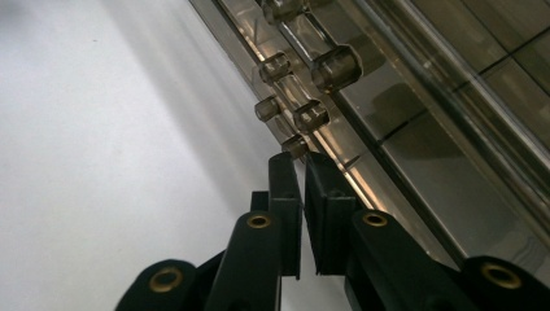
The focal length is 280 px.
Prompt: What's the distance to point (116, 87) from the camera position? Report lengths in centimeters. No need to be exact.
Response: 16

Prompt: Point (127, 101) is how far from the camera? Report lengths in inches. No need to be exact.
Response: 6

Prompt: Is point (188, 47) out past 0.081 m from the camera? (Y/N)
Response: Y

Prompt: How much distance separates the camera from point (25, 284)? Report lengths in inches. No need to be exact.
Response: 5

